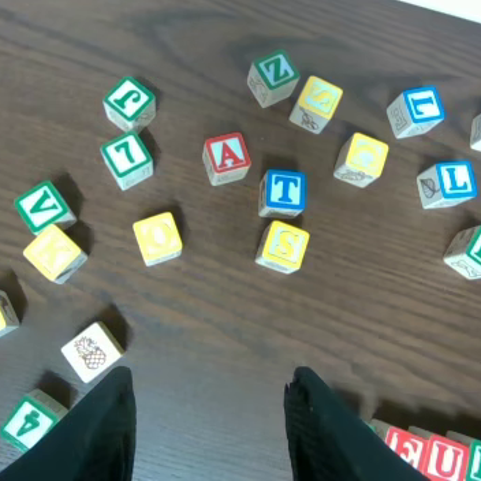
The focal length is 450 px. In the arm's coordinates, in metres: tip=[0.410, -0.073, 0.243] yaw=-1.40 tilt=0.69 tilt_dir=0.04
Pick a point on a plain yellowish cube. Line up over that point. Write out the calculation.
Plain yellowish cube: pixel (56, 256)
Spot straight below the gripper: (169, 354)
Offset right in the picture ≈ -0.083 m
Offset up in the picture ≈ 0.067 m
Picture right, in the arm's axes = (cos(yaw), sin(yaw)) = (cos(-1.40), sin(-1.40)) = (0.170, -0.985)
Picture up, in the arm's axes = (-sin(yaw), cos(yaw)) = (0.985, 0.170)
Move = offset right × picture right + offset up × picture up = -0.083 × (0.170, -0.985) + 0.067 × (0.985, 0.170) = (0.052, 0.093) m
Target = tip + move = (0.410, -0.073) + (0.052, 0.093) = (0.462, 0.020) m
Distance to move = √(0.052² + 0.093²) = 0.107 m
Already lined up (within 0.02 m)? 0.107 ≥ 0.02, so no
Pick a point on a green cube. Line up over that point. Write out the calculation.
Green cube: pixel (41, 205)
Spot straight below the gripper: (169, 354)
Offset right in the picture ≈ -0.097 m
Offset up in the picture ≈ 0.104 m
Picture right, in the arm's axes = (cos(yaw), sin(yaw)) = (cos(-1.40), sin(-1.40)) = (0.170, -0.985)
Picture up, in the arm's axes = (-sin(yaw), cos(yaw)) = (0.985, 0.170)
Move = offset right × picture right + offset up × picture up = -0.097 × (0.170, -0.985) + 0.104 × (0.985, 0.170) = (0.086, 0.113) m
Target = tip + move = (0.410, -0.073) + (0.086, 0.113) = (0.496, 0.040) m
Distance to move = √(0.086² + 0.113²) = 0.142 m
Already lined up (within 0.02 m)? 0.142 ≥ 0.02, so no
